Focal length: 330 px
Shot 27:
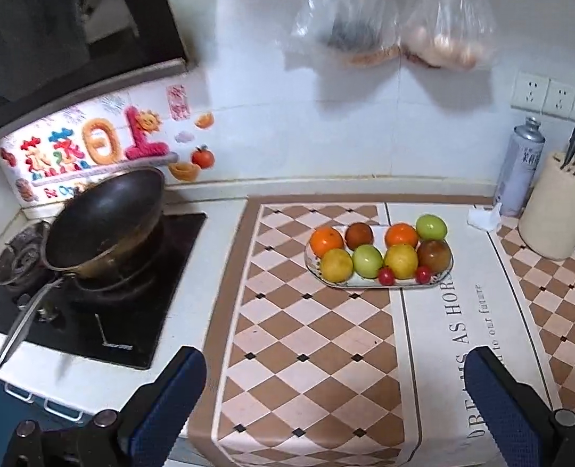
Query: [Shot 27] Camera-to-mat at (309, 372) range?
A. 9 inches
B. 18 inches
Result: B.
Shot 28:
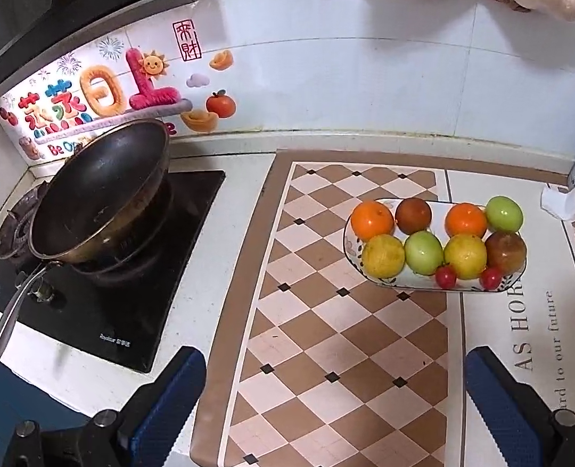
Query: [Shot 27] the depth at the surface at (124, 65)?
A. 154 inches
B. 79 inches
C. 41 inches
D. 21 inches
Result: D.
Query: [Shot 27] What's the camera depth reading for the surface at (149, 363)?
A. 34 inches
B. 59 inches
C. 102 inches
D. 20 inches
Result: D.
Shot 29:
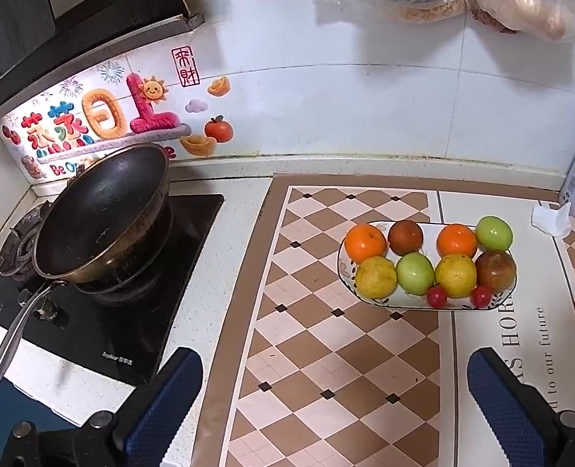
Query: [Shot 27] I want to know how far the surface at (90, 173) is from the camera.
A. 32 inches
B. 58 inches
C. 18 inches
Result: A.
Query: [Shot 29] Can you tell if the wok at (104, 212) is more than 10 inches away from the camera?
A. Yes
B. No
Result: A.
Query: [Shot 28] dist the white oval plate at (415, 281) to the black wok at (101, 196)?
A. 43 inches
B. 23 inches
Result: B.
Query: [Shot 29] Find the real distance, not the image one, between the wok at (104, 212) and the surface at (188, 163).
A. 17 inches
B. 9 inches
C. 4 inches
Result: B.
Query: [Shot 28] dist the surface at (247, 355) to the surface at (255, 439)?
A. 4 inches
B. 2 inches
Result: A.
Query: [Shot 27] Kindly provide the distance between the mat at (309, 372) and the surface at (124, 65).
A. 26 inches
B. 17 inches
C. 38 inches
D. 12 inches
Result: A.
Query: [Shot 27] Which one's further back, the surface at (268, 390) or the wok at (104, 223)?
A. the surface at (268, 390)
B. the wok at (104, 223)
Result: B.
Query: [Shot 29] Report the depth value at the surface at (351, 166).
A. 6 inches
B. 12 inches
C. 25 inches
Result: C.
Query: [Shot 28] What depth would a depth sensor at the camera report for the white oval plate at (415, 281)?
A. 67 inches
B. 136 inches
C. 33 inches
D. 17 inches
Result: D.
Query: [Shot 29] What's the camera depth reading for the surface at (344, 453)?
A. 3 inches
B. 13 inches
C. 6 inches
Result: B.
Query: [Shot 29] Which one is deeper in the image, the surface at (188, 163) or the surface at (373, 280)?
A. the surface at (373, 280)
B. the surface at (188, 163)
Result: B.
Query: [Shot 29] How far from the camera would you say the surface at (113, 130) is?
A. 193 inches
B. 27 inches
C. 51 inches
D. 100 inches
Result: B.
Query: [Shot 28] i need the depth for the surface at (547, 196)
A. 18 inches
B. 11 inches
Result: A.
